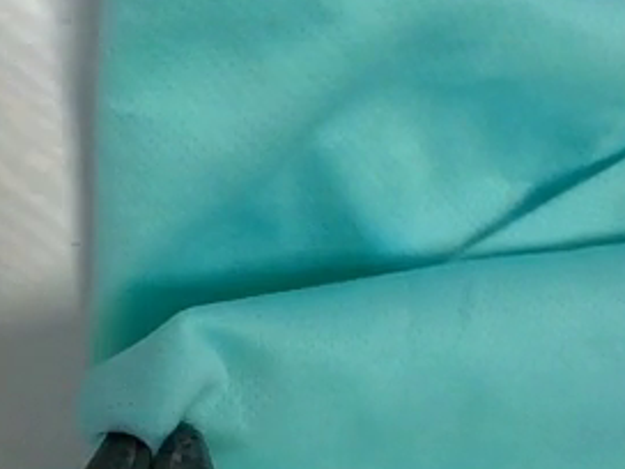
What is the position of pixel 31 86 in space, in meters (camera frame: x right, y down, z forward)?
(-0.047, -0.025, 0.151)

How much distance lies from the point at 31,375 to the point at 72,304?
17mm

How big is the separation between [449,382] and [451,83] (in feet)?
0.174

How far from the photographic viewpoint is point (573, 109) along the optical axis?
0.566 ft

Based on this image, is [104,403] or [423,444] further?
[423,444]

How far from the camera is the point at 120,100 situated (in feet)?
0.483

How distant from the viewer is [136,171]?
0.151 meters

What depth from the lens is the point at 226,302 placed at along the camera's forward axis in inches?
6.14

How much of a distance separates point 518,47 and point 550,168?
2.6cm

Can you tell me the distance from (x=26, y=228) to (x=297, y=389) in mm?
56

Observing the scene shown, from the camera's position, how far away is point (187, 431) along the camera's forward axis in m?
0.139

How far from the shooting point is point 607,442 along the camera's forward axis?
185mm

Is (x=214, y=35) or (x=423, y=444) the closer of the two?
(x=214, y=35)

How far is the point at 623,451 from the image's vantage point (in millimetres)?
187

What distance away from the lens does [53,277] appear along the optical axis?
0.534 feet

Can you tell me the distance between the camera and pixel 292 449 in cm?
16.4

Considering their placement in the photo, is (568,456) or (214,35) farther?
(568,456)

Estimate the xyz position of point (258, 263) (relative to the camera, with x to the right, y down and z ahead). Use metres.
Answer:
(-0.010, 0.005, 0.164)

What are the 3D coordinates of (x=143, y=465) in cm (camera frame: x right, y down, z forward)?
(-2.3, 3.1, 11.8)

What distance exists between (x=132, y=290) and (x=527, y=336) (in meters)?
0.073

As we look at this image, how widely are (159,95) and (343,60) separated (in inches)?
1.21
